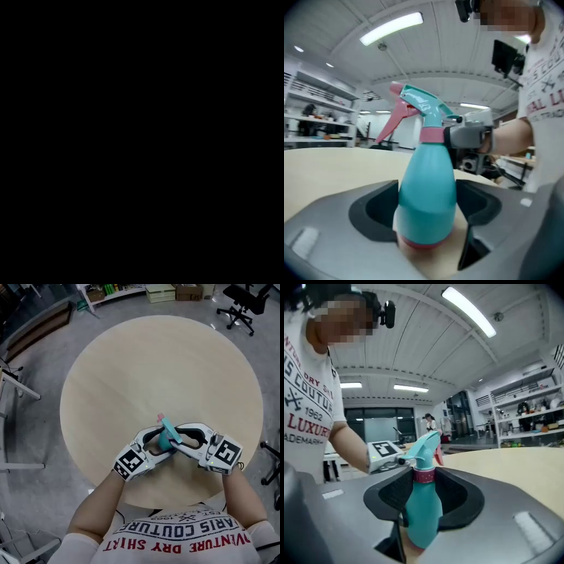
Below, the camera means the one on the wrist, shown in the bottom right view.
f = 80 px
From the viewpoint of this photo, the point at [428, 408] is 4.837 m away.
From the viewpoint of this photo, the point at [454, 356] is 1.836 m away.
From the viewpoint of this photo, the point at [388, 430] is 4.019 m away.
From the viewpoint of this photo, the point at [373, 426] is 3.714 m away.
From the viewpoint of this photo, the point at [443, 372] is 2.492 m away.
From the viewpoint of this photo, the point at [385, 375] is 2.084 m away.
